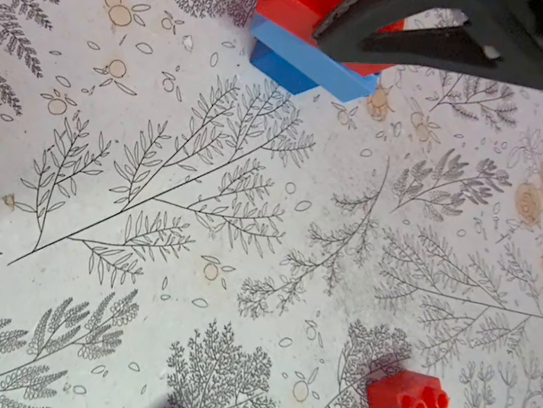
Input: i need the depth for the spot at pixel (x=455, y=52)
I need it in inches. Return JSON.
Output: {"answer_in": 8.0}
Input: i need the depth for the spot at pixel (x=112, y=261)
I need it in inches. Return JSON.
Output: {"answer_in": 8.8}
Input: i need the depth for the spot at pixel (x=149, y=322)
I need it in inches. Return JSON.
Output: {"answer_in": 9.2}
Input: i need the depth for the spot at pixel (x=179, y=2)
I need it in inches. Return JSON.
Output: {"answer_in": 9.9}
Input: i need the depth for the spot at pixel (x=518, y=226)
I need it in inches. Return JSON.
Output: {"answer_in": 16.0}
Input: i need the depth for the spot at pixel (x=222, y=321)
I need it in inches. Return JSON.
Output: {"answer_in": 10.1}
